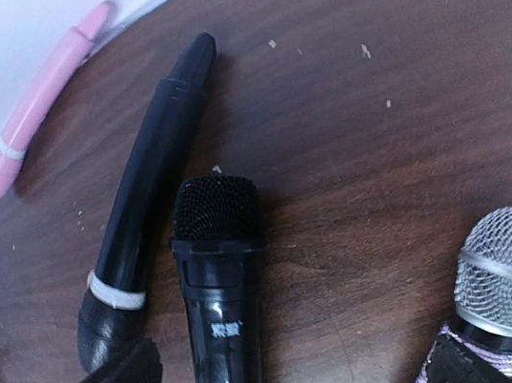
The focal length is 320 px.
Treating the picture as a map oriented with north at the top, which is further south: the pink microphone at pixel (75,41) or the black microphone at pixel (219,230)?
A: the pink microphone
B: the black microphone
B: the black microphone
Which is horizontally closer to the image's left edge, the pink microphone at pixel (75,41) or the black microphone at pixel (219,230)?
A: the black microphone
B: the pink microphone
B: the pink microphone
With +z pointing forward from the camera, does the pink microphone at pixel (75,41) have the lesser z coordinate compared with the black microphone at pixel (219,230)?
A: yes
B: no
B: no
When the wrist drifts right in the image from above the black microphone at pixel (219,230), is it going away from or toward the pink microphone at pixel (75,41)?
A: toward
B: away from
B: away from
